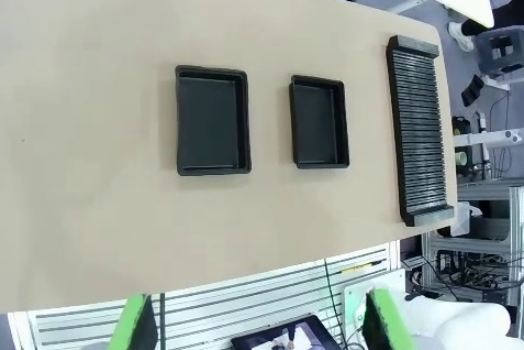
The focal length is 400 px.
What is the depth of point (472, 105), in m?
2.745
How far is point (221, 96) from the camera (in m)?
0.724
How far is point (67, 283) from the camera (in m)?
0.581
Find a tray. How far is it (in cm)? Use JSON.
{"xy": [211, 96], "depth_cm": 71.4}
